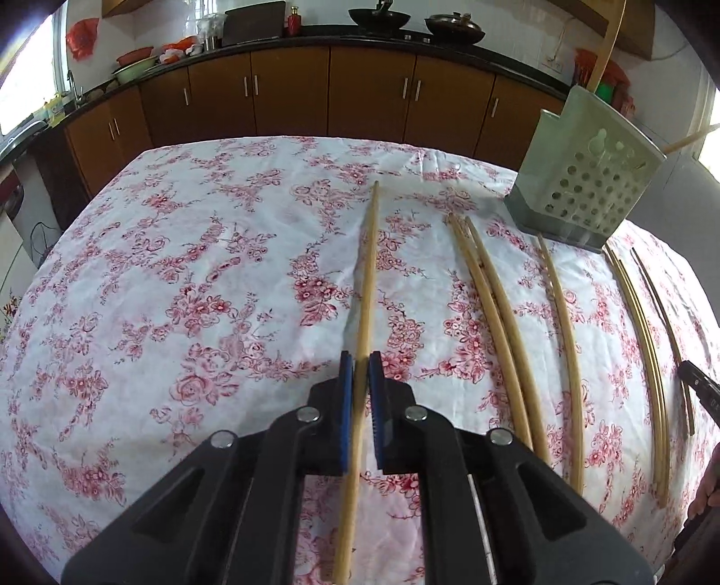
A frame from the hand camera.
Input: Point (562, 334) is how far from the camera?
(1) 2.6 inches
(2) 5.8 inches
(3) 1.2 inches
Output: 2
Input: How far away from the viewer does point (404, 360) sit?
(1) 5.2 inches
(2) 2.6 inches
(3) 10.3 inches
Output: 1
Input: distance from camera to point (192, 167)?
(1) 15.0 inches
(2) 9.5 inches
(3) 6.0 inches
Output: 2
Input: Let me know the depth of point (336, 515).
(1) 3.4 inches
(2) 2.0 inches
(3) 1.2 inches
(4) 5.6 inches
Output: 1
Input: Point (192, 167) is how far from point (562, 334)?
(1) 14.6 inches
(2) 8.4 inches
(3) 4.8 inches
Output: 1
